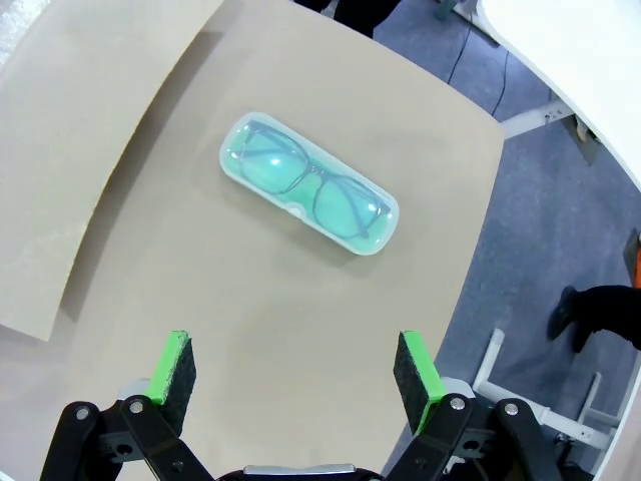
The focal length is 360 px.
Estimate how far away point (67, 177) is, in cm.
22.0
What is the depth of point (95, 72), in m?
0.21
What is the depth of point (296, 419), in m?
0.31
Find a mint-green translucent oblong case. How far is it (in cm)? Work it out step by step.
Location: (270, 159)
Edges: (229, 134), (392, 234)
Apparent size = sqrt((392 - 229)**2 + (234 - 134)**2) = 191 px
True size ~ 16.1 cm
Distance = focal length * true size / apparent size = 360 * 16.1 / 191 = 30.3 cm
